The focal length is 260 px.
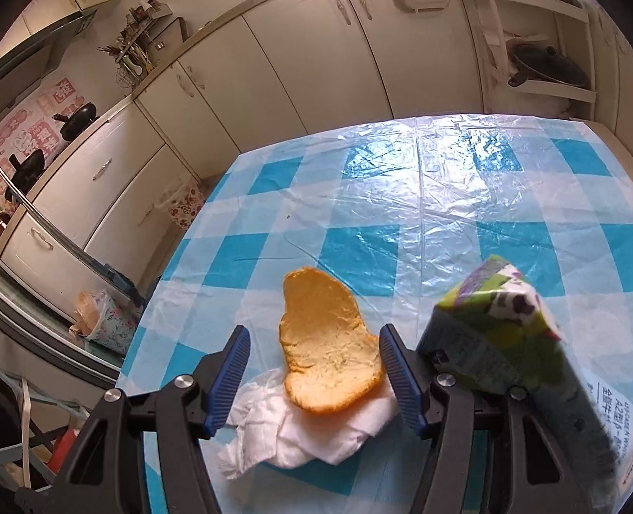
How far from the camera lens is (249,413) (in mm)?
115

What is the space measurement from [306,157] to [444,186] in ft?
0.524

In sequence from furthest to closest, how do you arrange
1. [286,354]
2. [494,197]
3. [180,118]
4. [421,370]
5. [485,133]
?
[180,118] → [485,133] → [494,197] → [286,354] → [421,370]

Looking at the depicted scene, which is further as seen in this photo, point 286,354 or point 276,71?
point 276,71

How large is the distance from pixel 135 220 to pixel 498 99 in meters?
1.533

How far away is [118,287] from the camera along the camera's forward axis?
0.737 meters

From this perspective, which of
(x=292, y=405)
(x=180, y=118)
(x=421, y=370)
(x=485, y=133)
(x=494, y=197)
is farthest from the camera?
(x=180, y=118)

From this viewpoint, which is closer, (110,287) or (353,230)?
(353,230)

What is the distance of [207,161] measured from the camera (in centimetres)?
124.9

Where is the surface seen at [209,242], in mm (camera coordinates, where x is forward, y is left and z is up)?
(255, 112, 16)

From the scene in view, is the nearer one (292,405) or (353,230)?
(292,405)

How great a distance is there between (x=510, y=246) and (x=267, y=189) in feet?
0.760

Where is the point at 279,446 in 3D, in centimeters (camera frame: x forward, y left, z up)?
(9.7, 1.7, -8.9)

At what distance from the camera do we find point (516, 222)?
136 millimetres

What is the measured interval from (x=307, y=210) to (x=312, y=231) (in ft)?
0.091

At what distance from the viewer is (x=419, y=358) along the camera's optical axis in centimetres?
8.5

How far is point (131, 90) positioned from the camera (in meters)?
1.151

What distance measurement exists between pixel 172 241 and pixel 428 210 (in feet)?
4.393

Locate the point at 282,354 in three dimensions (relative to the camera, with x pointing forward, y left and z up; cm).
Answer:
(15.0, 2.1, -5.9)

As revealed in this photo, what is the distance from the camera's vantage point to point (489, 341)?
6.4 centimetres

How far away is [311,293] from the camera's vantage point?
144mm

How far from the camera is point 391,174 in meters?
0.209

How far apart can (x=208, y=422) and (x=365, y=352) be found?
0.271 ft
